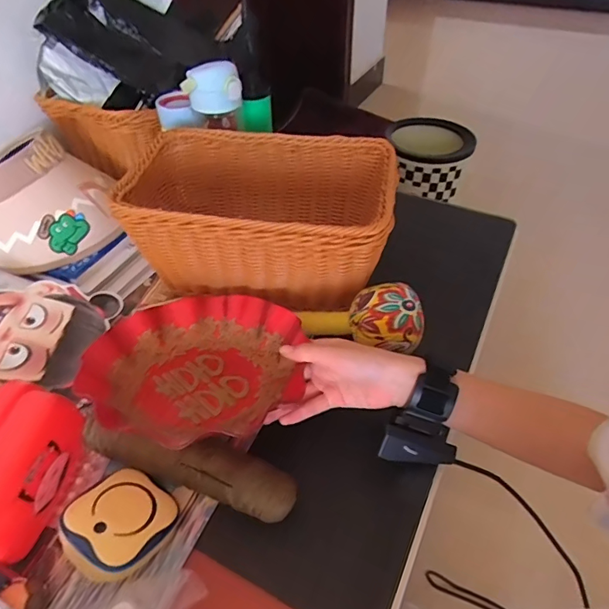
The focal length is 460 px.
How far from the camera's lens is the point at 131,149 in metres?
0.67

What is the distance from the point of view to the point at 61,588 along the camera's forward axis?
0.36m

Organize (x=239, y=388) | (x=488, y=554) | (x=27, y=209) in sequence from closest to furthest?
1. (x=239, y=388)
2. (x=27, y=209)
3. (x=488, y=554)

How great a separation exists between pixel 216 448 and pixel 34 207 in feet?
1.31

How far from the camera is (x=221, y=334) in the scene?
0.51 meters

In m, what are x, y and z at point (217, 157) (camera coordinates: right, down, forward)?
(-0.114, -0.193, 0.605)

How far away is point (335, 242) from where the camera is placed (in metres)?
0.45

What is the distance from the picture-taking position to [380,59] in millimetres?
1829

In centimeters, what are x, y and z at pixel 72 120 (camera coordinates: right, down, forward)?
(-33.5, -26.6, 66.5)

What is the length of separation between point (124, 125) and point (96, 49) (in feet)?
0.38

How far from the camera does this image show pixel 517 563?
60.2 cm

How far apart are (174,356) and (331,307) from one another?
18.8 cm

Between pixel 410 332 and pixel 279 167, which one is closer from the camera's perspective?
pixel 410 332

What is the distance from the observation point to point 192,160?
0.60m

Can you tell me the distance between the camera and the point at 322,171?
1.965 feet

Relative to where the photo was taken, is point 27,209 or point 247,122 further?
point 247,122

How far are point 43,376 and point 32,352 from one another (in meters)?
0.03

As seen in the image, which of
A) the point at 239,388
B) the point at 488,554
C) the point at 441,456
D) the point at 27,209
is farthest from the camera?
the point at 488,554

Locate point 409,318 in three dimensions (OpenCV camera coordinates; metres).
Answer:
(0.106, 0.014, 0.462)

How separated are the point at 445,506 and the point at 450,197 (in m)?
0.74

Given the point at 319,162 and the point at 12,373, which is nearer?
the point at 12,373

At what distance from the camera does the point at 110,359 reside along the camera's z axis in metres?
0.44

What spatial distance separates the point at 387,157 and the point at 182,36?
0.41 metres
